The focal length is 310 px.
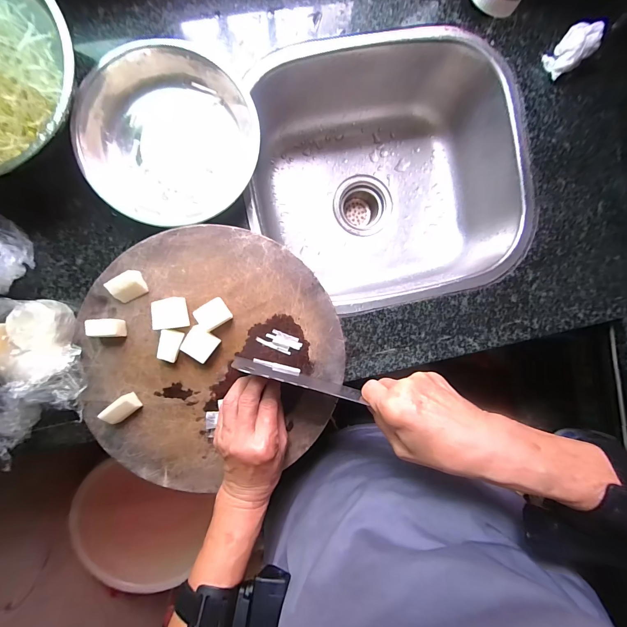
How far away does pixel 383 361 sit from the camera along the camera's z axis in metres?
0.425

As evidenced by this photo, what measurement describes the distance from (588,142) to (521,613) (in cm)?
55.9

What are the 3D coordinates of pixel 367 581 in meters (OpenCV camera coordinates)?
(0.039, 0.196, 0.226)

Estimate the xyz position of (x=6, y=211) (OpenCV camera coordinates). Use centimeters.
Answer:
(-40.1, -13.3, 40.3)

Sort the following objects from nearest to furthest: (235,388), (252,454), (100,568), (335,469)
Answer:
(252,454), (235,388), (335,469), (100,568)

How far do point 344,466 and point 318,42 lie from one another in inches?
21.10

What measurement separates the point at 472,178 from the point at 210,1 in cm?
45.6

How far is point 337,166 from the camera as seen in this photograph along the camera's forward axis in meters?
0.570

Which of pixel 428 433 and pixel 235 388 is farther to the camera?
pixel 235 388

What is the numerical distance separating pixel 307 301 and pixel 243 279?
0.080 meters

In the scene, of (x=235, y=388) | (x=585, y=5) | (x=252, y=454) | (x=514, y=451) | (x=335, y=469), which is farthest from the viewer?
(x=585, y=5)

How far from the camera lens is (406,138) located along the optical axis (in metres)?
0.565

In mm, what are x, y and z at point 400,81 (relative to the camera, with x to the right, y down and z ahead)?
(141, -373, 496)

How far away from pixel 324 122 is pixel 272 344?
1.369ft

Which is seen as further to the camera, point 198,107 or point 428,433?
point 198,107

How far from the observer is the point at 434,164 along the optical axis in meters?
0.572

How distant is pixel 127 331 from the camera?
1.160ft

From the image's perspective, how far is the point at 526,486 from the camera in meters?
0.231

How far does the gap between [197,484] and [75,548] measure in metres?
0.686

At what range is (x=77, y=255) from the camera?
0.384 metres

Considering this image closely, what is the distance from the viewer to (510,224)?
1.497ft

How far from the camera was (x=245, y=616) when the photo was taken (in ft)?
0.940
